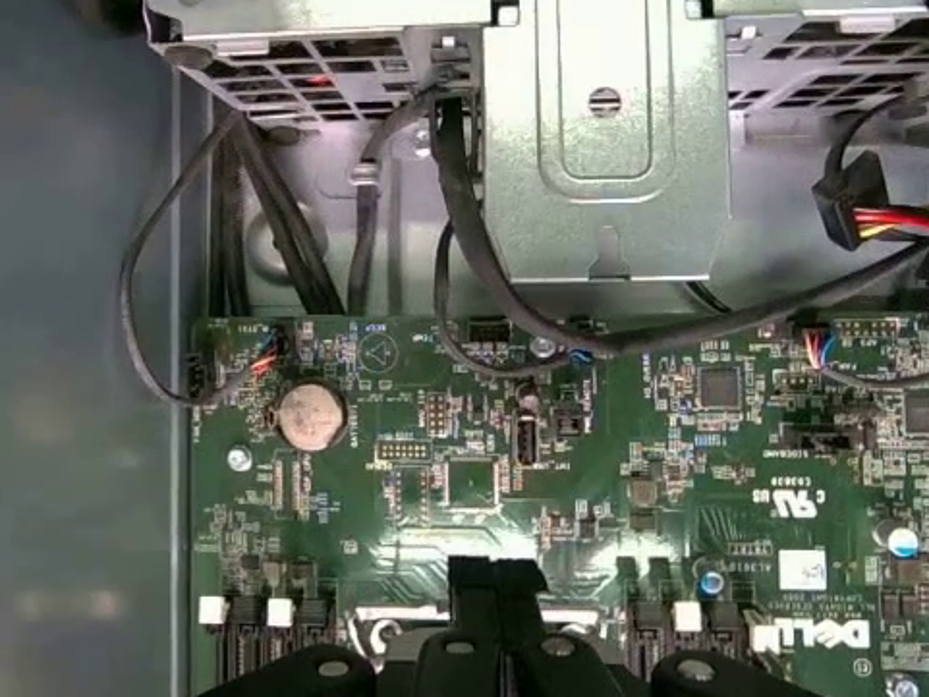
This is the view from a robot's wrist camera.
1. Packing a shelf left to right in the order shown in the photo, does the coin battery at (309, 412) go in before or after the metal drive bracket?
before
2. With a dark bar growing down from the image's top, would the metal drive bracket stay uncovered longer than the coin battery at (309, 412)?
no
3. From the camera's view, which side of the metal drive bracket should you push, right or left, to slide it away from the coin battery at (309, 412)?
left
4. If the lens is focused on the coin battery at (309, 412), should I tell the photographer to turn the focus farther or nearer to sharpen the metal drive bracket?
nearer
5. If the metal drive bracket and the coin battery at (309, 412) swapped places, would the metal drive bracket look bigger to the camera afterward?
no
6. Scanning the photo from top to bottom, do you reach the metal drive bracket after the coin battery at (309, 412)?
no
